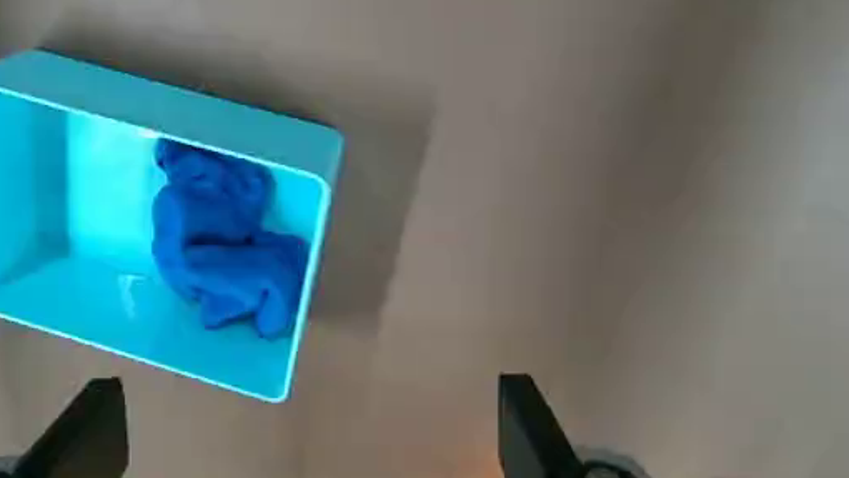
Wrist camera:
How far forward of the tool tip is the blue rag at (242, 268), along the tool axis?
40.5 cm
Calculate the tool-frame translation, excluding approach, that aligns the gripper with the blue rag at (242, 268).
9.1 cm to the left; 9.4 cm down
